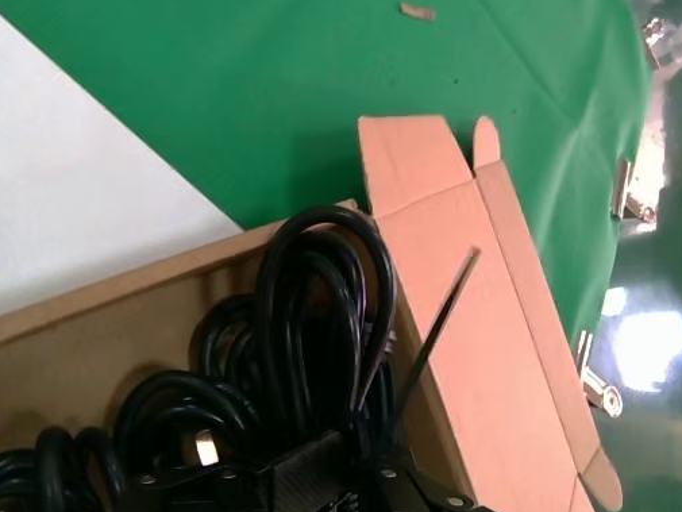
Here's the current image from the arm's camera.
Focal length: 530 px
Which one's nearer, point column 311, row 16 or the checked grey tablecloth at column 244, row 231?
I can't see the checked grey tablecloth here.
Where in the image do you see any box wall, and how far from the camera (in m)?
column 66, row 358, 0.200 meters
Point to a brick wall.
I can't see the brick wall here.
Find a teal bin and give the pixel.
This image doesn't seem to have a teal bin in it.
